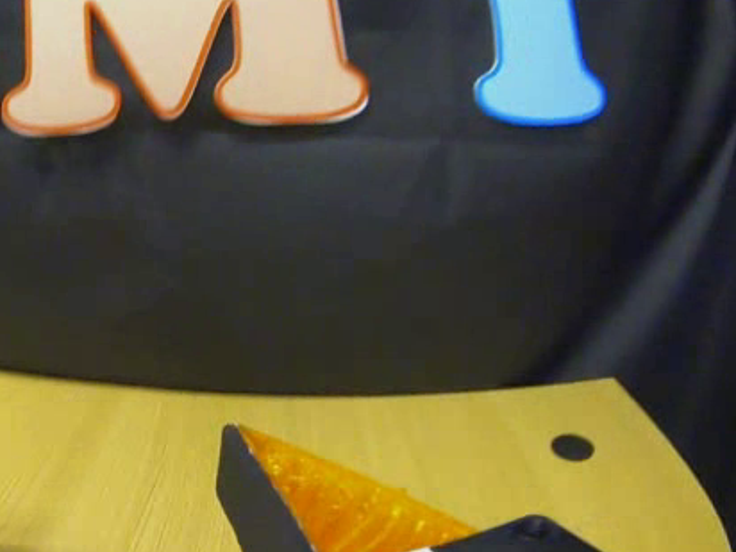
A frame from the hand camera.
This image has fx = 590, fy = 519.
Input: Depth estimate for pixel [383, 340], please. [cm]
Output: 66.2 centimeters.
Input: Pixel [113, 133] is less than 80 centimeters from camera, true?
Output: Yep.
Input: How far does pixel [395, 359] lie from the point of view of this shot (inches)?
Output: 26.8 inches.
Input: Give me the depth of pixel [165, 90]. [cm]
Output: 49.1 centimeters.
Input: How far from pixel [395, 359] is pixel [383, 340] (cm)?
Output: 3.7 centimeters.
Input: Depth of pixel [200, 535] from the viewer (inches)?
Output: 17.2 inches.
